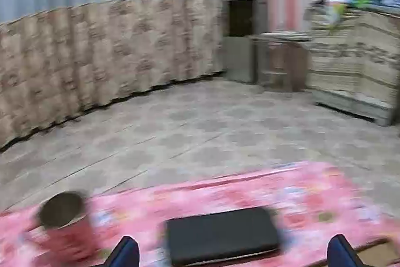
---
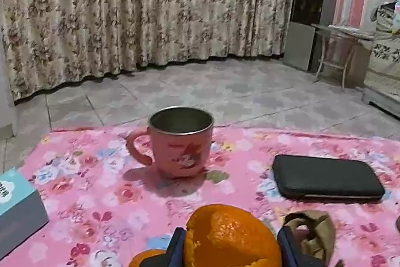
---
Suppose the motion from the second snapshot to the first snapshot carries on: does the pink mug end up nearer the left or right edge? Left
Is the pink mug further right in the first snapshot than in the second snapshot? No
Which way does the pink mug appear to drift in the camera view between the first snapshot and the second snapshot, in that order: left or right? Right
